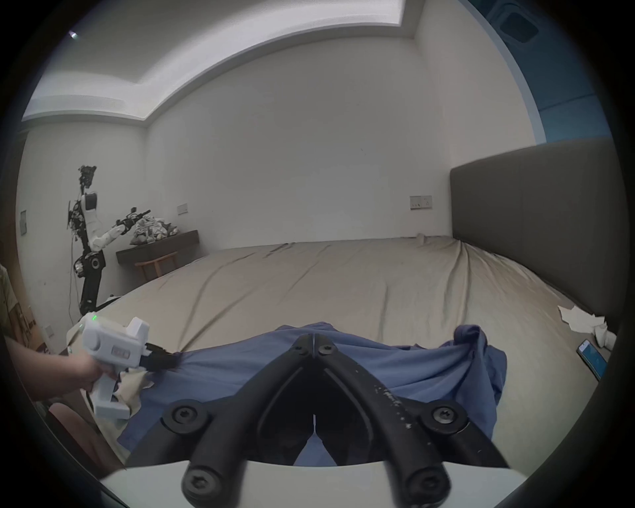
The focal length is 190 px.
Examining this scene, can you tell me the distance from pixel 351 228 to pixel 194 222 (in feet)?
4.972

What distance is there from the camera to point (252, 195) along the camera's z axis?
1.426 metres

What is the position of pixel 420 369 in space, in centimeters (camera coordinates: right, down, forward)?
(15.4, 17.3, 22.0)

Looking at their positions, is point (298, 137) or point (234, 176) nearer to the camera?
point (298, 137)

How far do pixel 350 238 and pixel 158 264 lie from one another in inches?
61.66

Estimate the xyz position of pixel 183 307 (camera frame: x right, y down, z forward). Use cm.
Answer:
(-50.4, 20.0, 57.4)

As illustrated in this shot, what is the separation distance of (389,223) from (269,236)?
939mm

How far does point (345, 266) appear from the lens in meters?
0.829

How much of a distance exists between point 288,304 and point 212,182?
4.887 feet

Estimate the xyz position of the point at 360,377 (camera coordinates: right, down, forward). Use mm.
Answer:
(18, 50, 65)

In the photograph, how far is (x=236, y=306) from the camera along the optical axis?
571mm

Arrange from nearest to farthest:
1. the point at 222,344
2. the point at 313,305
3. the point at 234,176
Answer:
the point at 222,344
the point at 313,305
the point at 234,176

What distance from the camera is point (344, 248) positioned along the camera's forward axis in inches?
44.95

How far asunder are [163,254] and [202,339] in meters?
1.308

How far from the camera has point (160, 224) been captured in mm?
1411

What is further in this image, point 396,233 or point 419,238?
point 396,233

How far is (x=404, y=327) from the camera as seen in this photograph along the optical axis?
15.03 inches

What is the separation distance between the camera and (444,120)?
0.967 metres

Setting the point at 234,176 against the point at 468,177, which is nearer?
the point at 468,177

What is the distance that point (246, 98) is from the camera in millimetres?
1196

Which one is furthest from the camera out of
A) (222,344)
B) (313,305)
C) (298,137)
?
(298,137)

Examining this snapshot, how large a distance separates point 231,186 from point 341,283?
1.321 metres

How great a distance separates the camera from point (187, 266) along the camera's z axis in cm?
118.0
